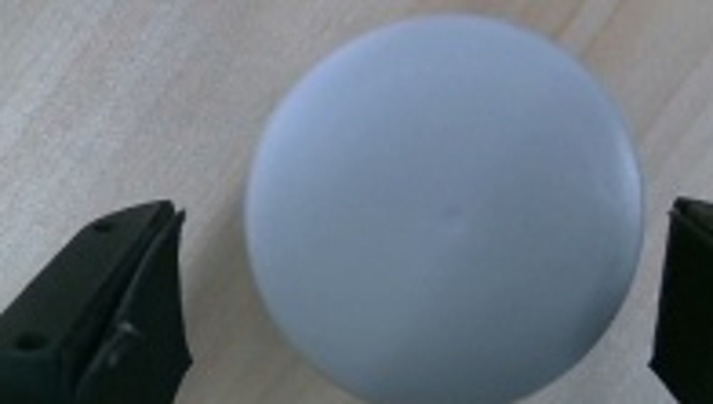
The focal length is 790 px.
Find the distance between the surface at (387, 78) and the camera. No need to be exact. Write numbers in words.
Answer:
eight centimetres
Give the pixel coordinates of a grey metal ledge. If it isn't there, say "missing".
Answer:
missing
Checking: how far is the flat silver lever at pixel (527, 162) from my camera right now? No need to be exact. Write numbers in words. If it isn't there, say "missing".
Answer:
missing
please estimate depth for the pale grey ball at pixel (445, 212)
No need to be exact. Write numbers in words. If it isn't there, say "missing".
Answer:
eight centimetres
